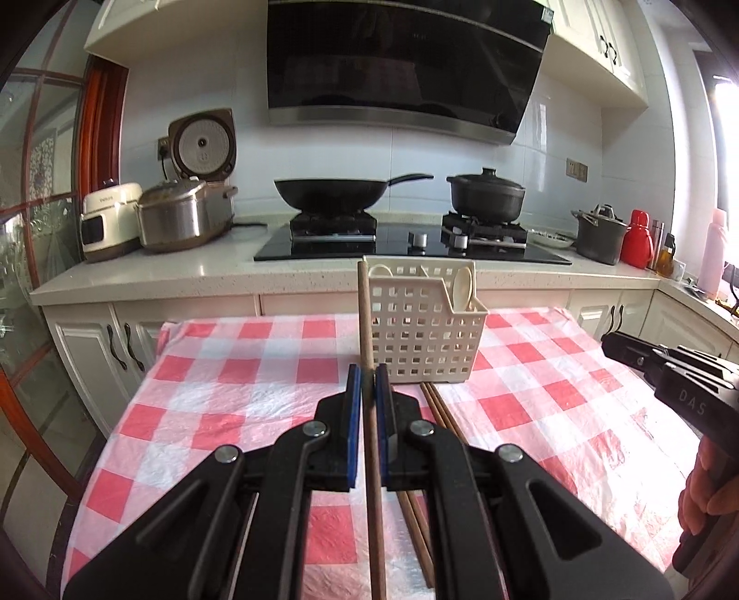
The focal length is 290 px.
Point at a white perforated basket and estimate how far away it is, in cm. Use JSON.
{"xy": [425, 342], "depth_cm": 33.3}
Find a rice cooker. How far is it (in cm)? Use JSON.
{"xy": [185, 217], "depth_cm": 60.6}
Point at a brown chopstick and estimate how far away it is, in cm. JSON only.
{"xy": [365, 318], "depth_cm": 16.6}
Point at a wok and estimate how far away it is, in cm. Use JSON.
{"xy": [333, 191], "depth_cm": 62.8}
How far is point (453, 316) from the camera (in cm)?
31.8
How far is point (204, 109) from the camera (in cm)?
76.9
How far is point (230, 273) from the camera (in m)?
0.464
